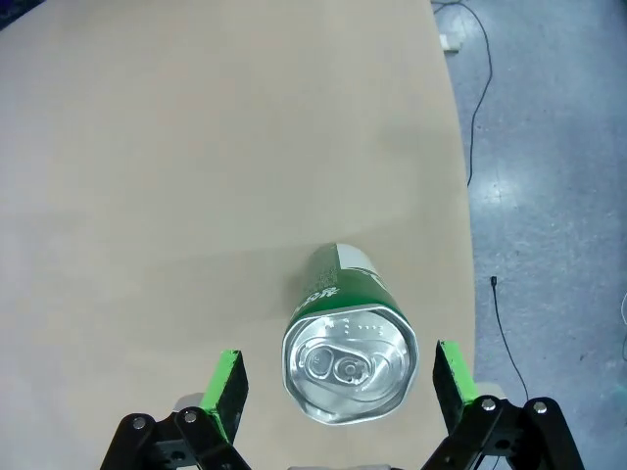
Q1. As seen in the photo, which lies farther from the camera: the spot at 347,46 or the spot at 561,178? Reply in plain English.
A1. Probably the spot at 561,178.

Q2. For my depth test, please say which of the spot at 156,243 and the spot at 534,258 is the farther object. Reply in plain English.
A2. I'd go with the spot at 534,258.

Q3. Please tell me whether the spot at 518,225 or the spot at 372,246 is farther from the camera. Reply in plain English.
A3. The more distant is the spot at 518,225.

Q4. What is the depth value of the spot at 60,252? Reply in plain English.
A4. I'd estimate 10.4 inches.

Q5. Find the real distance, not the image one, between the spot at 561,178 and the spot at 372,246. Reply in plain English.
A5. The distance is about 46.5 inches.

